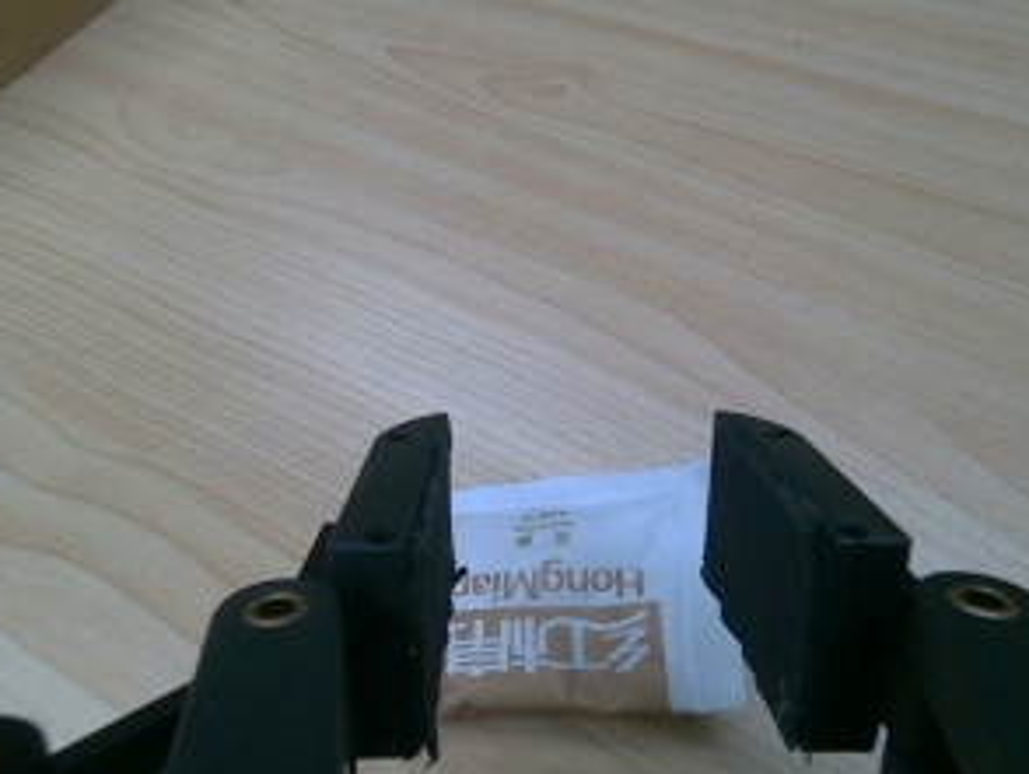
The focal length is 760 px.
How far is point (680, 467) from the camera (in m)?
0.164
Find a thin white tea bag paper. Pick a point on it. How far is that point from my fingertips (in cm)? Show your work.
Where the fingertips would meet: pixel (577, 464), depth ≈ 11.2 cm
Thin white tea bag paper: pixel (586, 628), depth ≈ 13.2 cm
Ahead = object depth − fingertip depth = 13.2 − 11.2 = 2.0 cm
Right of the fingertips ≈ 0.3 cm
Down from the fingertips ≈ 3.0 cm
Straight-line distance = √(ahead² + right² + down²) = √(2.0² + 0.3² + 3.0²) = 3.6 cm
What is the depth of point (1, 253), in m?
0.225
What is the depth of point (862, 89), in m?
0.219
